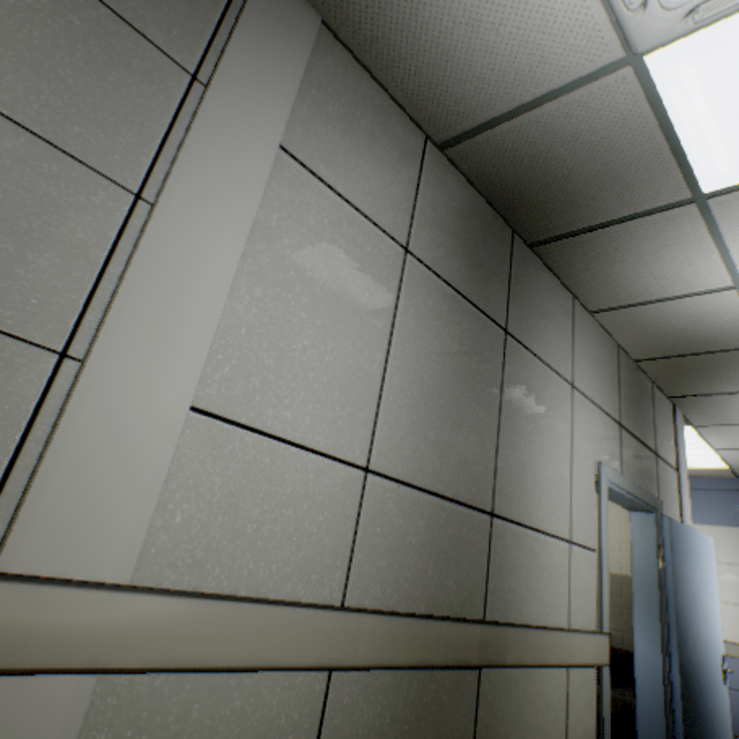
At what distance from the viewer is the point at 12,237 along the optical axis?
1.24 meters

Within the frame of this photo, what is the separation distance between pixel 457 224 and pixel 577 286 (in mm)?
1378

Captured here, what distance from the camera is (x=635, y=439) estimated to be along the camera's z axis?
14.4ft

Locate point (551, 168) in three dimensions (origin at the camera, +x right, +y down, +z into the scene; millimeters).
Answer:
(957, -1063, 2591)

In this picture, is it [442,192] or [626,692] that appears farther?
[626,692]

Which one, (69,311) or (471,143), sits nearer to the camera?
(69,311)

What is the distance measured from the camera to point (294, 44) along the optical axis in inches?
75.6

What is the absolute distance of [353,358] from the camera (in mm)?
2026

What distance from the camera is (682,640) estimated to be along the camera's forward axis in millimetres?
4196

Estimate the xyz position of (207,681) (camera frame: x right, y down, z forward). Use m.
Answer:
(-0.43, 0.82, 1.51)

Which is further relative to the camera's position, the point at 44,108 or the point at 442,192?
the point at 442,192

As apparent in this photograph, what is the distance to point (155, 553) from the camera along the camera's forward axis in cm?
143

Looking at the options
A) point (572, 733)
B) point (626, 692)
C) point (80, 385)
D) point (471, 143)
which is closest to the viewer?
point (80, 385)

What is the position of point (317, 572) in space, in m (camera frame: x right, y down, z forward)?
(-0.17, 0.66, 1.81)

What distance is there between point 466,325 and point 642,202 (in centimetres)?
120

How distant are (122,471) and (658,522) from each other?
4.46 metres

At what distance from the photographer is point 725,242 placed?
2877 mm

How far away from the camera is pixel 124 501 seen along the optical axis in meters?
1.36

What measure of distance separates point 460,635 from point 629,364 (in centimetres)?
319

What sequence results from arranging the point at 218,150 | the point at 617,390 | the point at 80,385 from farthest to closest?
the point at 617,390
the point at 218,150
the point at 80,385

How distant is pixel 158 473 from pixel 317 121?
144cm

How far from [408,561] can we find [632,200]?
2.18 meters

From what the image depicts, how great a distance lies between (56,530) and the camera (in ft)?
4.09
